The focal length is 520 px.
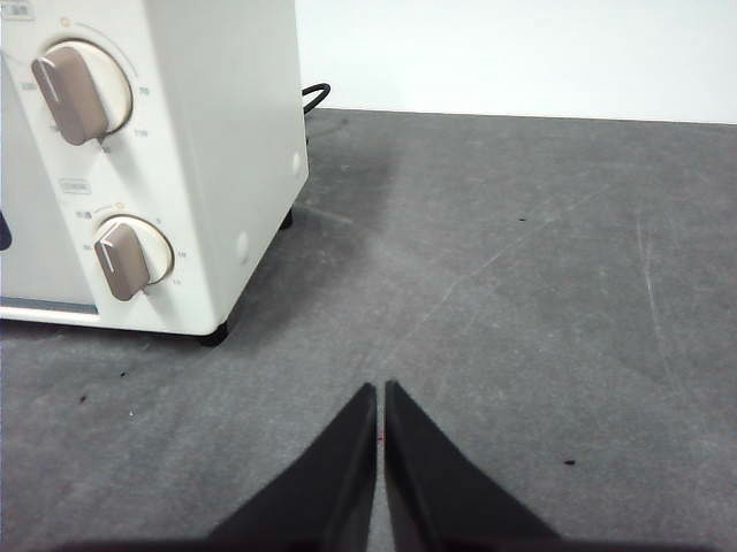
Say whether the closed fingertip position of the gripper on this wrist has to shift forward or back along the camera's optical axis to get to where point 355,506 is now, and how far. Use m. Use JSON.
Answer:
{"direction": "back", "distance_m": 0.036}

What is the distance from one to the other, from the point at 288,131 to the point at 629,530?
12.03 inches

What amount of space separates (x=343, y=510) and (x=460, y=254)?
331 millimetres

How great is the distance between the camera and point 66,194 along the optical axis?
0.234 meters

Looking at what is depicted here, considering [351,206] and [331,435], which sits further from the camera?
[351,206]

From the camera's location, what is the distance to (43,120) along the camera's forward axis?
0.704 ft

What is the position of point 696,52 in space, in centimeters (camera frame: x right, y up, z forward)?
(37.4, 26.1, 61.0)

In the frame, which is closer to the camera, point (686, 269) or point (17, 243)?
point (17, 243)

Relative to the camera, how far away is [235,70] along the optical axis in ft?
0.870

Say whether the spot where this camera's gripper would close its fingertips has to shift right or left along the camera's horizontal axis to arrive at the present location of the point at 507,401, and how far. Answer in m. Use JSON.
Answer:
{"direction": "right", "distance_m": 0.067}

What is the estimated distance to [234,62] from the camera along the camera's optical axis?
263mm

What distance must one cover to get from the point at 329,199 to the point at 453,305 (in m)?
0.184

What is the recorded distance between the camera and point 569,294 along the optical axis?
0.354m

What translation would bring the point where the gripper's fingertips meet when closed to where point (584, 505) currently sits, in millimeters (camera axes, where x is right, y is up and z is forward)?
(89, -71, 103)

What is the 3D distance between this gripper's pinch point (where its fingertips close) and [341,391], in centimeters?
16.1

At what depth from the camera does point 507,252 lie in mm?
399

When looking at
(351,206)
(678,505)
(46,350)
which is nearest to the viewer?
(678,505)

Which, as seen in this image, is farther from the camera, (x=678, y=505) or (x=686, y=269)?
(x=686, y=269)

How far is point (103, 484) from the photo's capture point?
0.231 metres

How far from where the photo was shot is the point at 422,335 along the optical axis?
0.318 metres

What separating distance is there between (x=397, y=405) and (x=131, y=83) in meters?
0.170

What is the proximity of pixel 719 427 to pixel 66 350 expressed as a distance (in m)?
0.356

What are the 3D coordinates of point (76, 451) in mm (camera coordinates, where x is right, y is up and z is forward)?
(-142, -84, 246)

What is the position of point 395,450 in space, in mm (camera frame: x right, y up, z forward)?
(3, -33, 96)

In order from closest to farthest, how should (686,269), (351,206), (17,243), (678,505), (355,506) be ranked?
(355,506), (678,505), (17,243), (686,269), (351,206)

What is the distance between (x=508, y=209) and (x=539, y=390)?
217 mm

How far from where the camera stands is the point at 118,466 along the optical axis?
239mm
